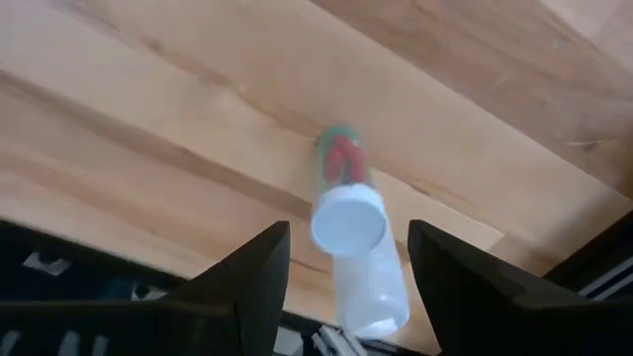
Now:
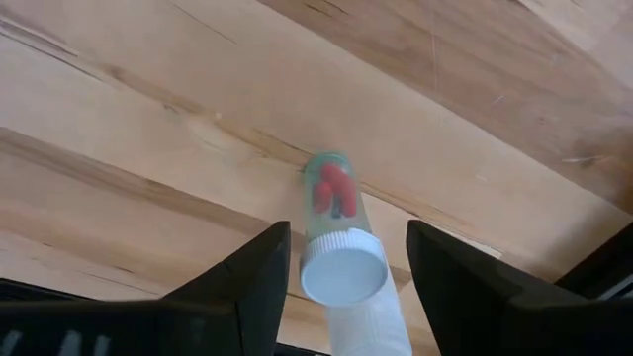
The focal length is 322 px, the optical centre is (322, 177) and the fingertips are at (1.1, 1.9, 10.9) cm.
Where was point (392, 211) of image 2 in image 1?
[399, 186]
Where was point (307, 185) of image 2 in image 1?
[319, 154]
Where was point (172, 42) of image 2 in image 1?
[206, 19]
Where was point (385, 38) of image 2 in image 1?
[395, 19]
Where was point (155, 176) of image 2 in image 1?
[186, 144]
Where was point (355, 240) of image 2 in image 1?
[360, 193]
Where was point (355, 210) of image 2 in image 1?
[363, 177]
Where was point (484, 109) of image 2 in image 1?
[487, 90]
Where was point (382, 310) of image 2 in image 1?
[383, 269]
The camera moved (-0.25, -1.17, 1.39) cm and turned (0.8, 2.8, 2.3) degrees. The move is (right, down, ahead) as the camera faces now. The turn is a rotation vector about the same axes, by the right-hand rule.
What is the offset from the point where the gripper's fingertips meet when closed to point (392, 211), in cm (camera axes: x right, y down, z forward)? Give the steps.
Same point in image 1: (399, 186)
Lens distortion: small
Without the rotation = (399, 186) rotated by (-0.8, -2.8, -2.3) degrees = (383, 188)
Shift in y = 188 - 211 = -23 px
Pixels from centre = 188 - 177 = 11 px
Depth = (focal length * move down - pixels from centre * move ahead) / shift = (322 * (-1.17) - 11 * 1.39) / (-23) = (-376.74 - 15.29) / (-23) = -392.03 / (-23) = 17.0 cm
Right of the camera = (x - centre x) * depth / focal length = (392 - 322) * 17.0 / 322 = 3.7 cm
Down from the camera = (y - centre y) * depth / focal length = (211 - 177) * 17.0 / 322 = 1.8 cm
From the fingertips = (right, down, depth) - fingertips = (3.7, 1.8, 17.0) - (1.1, 1.9, 10.9) = (2.6, -0.1, 6.1) cm
Between the fingers? no
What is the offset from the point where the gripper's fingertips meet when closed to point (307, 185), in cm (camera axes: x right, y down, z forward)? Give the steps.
Same point in image 1: (319, 154)
Lens distortion: small
Without the rotation = (319, 154) rotated by (-0.8, -2.8, -2.3) degrees = (302, 159)
Shift in y = 159 - 185 = -26 px
Pixels from centre = 159 - 177 = -18 px
Depth = (focal length * move down - pixels from centre * move ahead) / shift = (322 * (-1.17) - (-18) * 1.39) / (-26) = (-376.74 - (-25.02)) / (-26) = -351.72 / (-26) = 13.5 cm
Right of the camera = (x - centre x) * depth / focal length = (307 - 322) * 13.5 / 322 = -0.6 cm
Down from the camera = (y - centre y) * depth / focal length = (185 - 177) * 13.5 / 322 = 0.3 cm
From the fingertips = (right, down, depth) - fingertips = (-0.6, 0.3, 13.5) - (1.1, 1.9, 10.9) = (-1.7, -1.6, 2.6) cm
Between the fingers? no
